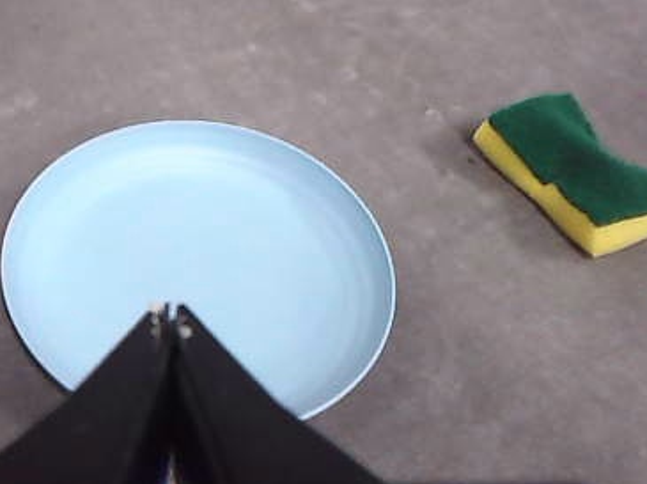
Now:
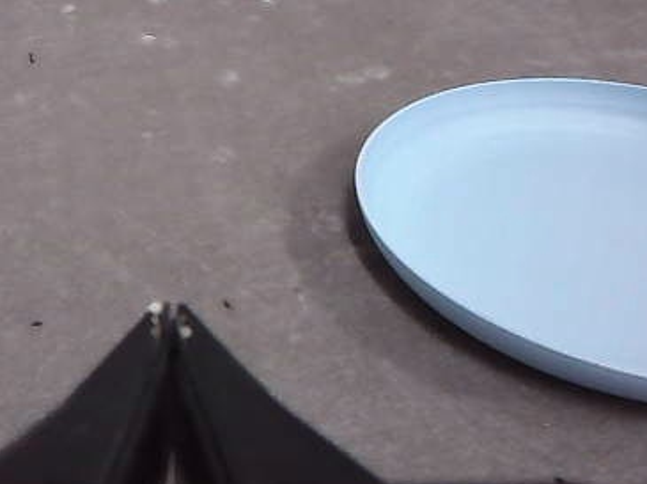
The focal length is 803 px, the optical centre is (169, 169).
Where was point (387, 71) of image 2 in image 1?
[34, 97]
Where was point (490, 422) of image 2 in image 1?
hidden
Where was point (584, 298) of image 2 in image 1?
hidden
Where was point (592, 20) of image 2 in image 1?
[204, 15]
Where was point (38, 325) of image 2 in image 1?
out of view
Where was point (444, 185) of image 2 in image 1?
[77, 241]
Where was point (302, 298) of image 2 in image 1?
out of view
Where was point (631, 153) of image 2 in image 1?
[218, 183]
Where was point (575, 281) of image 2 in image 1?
hidden
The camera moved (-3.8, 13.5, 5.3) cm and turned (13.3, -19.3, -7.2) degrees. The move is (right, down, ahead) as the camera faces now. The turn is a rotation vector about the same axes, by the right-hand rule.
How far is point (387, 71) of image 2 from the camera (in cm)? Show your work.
Same point in image 1: (34, 97)
Lens distortion: small
Corrected for the turn = (34, 97) rotated by (-13.3, 19.3, 7.2) degrees = (306, 287)
Disparity in y = 287 - 71 = 216 px
Pixels from centre = 287 - 169 = 118 px
Depth = (focal length × move down - pixels from centre × move ahead) / disparity = (803 × 13.5 - 118 × 5.3) / 216 = (10840.5 - 625.4) / 216 = 10215.1 / 216 = 47.3 cm
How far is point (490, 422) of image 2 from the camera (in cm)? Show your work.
Same point in image 1: hidden, so can't triangulate
Depth ≈ 25.9 cm
